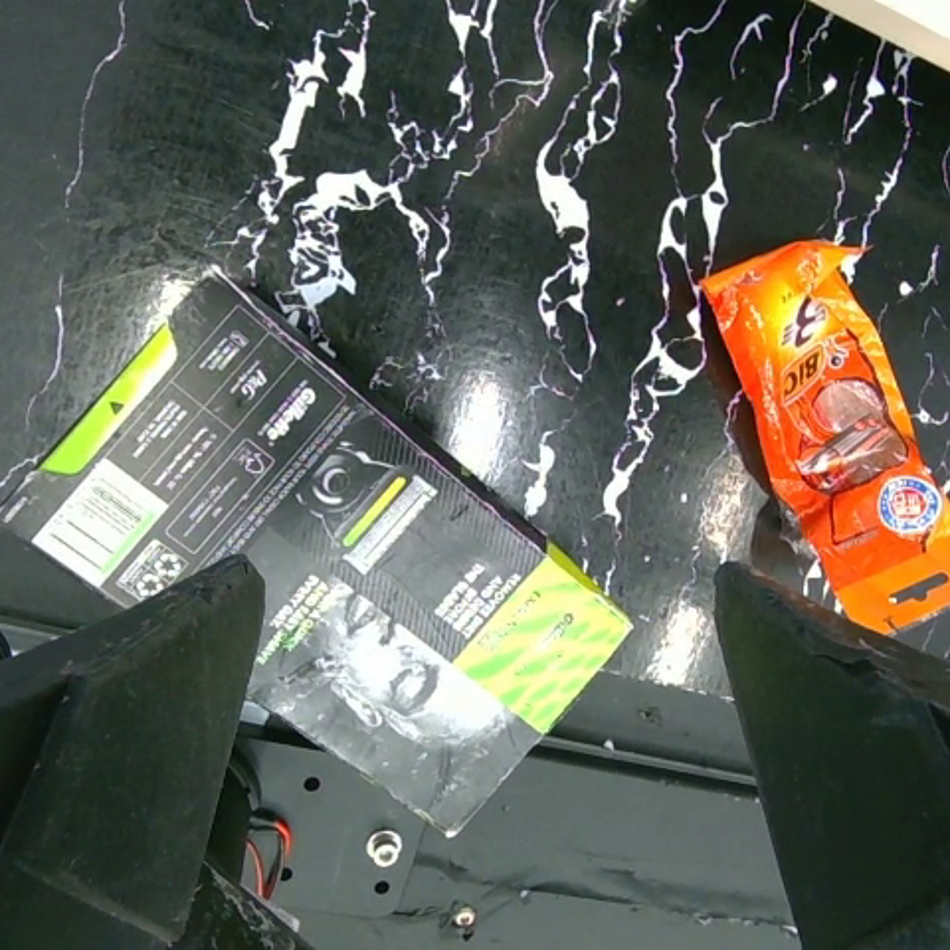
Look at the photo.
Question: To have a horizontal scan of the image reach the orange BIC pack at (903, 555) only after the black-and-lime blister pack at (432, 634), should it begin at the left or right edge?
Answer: Left

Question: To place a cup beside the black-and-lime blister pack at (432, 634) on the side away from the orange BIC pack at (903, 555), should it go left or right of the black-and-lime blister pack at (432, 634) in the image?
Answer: Left

